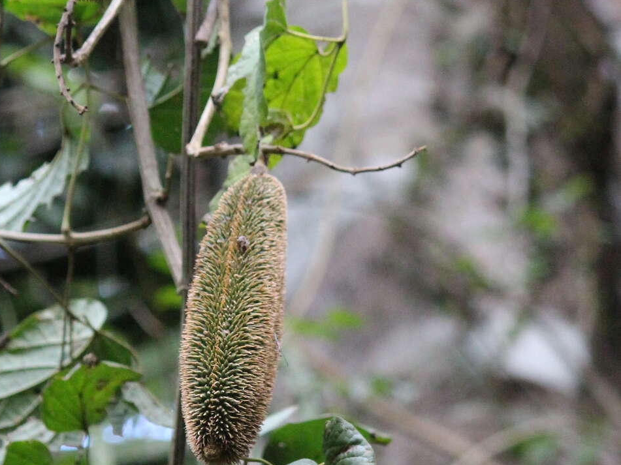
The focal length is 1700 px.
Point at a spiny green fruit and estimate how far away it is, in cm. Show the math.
Position in the image: (234, 320)
Edge pixels: (215, 464), (255, 173)
Size in the image = √((255 − 215)² + (464 − 173)²) = 294 px
Actual size ≈ 13.7 cm
Distance = focal length × actual size / size in the image = 1700 × 13.7 / 294 = 79.2 cm
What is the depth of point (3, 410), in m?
1.15
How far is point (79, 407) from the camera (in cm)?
106.8
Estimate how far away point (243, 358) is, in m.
0.78
